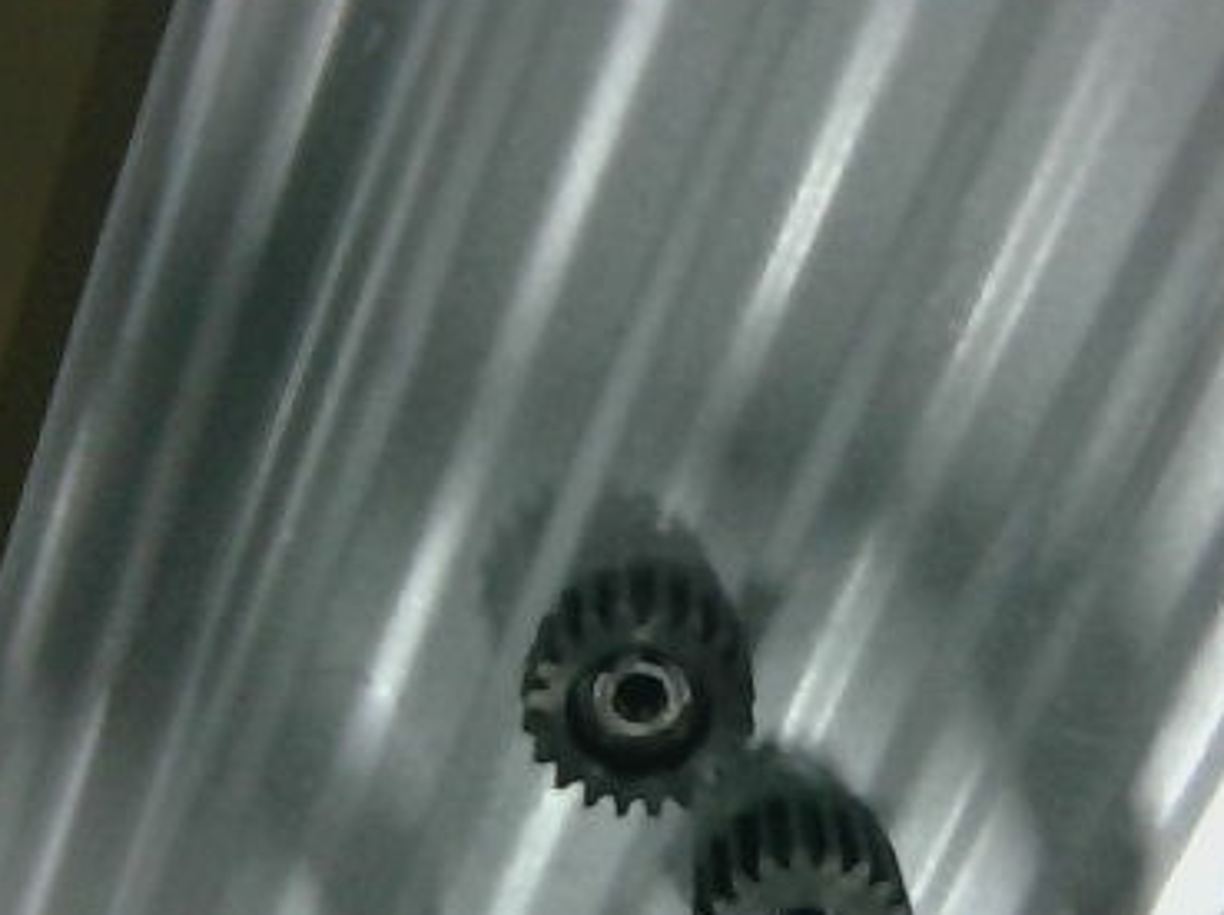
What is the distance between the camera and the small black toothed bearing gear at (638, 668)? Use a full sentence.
The distance between the lens and the small black toothed bearing gear at (638, 668) is 142mm.
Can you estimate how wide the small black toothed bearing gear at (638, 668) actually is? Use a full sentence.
The small black toothed bearing gear at (638, 668) is roughly 21mm across.
